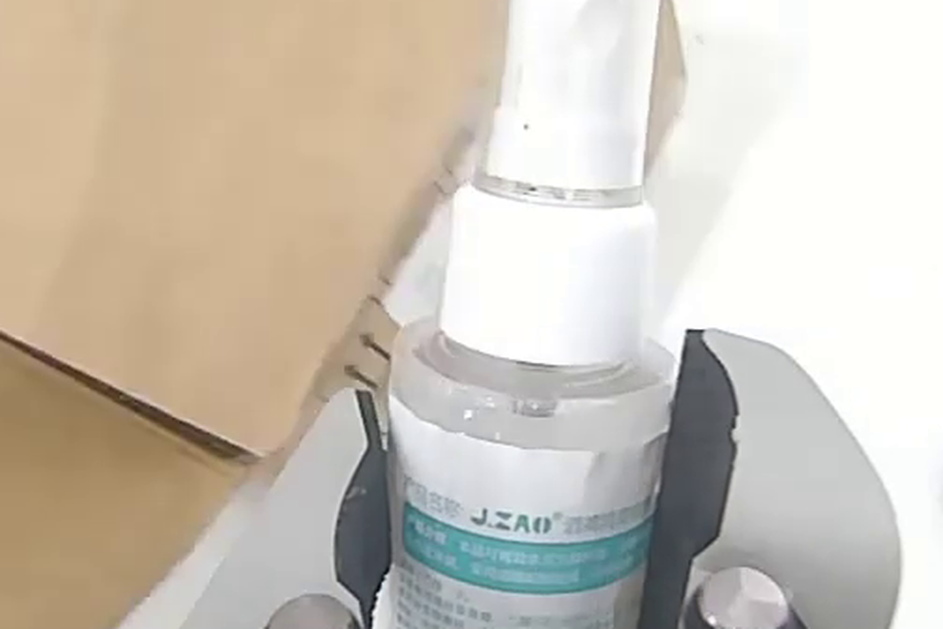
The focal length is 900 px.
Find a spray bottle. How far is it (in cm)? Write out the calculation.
Pixel: (532, 395)
Edge pixels: (390, 423), (659, 458)
Span in the image = √((659 − 390)² + (458 − 423)²) = 271 px
Physical span ≈ 3.3 cm
Depth = focal length × physical span ÷ span in the image = 900 × 3.3 ÷ 271 = 11.0 cm
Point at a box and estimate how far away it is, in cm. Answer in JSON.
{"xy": [73, 53], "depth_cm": 22.8}
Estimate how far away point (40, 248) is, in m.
0.233
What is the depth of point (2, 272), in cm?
23.2
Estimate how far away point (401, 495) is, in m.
0.115
